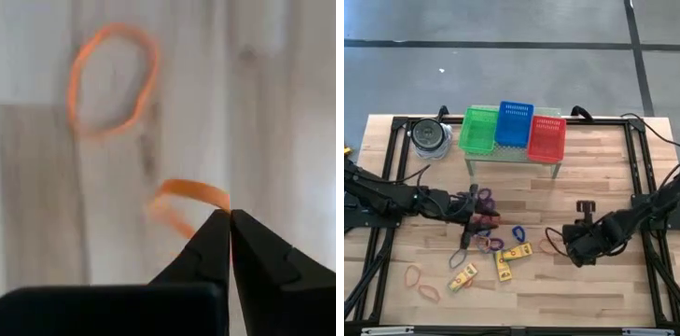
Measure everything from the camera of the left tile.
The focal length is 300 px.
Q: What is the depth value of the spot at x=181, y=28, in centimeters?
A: 19.8cm, roughly.
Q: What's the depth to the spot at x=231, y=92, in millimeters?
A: That's 208mm.
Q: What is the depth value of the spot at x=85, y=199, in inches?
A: About 7.5in from the camera.
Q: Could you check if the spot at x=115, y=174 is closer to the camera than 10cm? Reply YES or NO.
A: NO
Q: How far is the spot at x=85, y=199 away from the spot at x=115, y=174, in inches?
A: Approximately 0.9in.
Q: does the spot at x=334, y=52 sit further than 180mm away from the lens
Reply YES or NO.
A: YES
